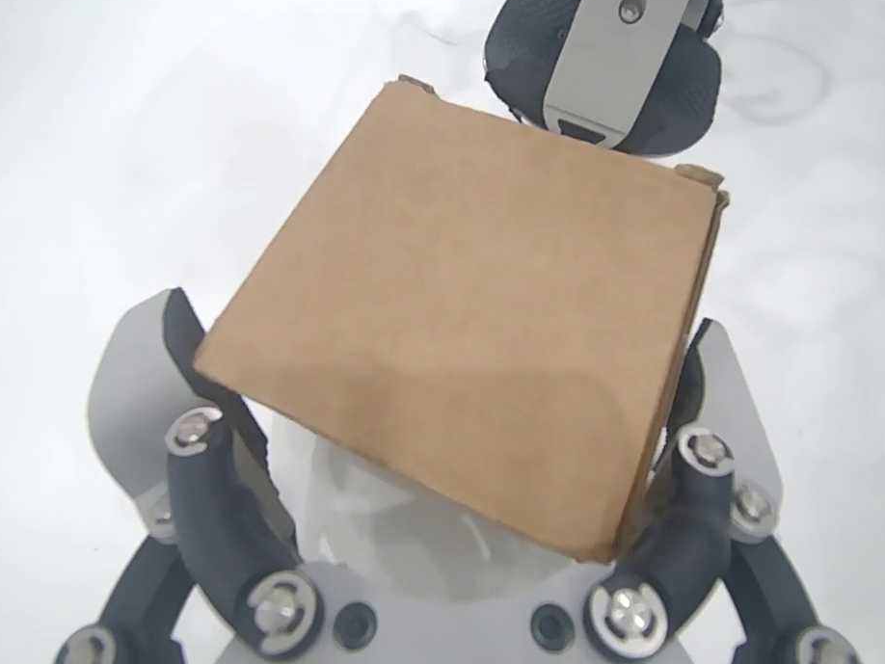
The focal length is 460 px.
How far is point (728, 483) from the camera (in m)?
0.07
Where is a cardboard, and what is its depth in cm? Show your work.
Pixel: (472, 305)
Edges: (301, 201), (674, 381)
Span in the image = √((674 - 301)² + (381 - 201)²) = 414 px
True span ≈ 8.3 cm
Depth = focal length × true span / span in the image = 460 × 8.3 / 414 = 9.2 cm
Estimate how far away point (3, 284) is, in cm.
18.2
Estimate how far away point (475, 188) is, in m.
0.10
